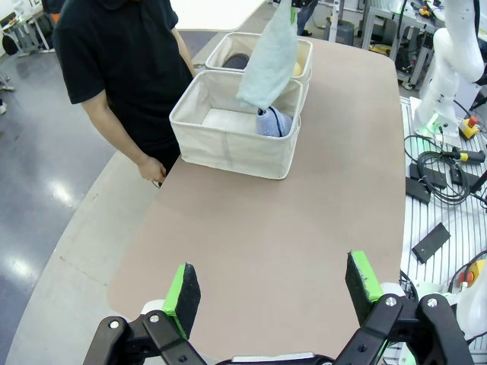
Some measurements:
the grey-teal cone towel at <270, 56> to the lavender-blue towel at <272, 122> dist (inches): 5.3
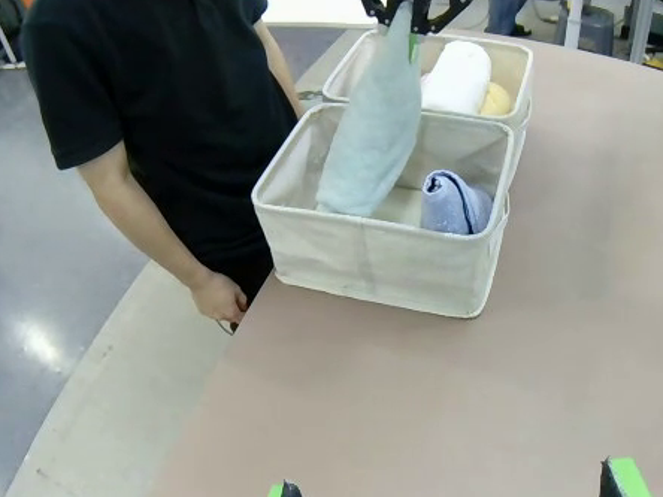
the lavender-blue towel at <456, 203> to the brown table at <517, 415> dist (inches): 9.5
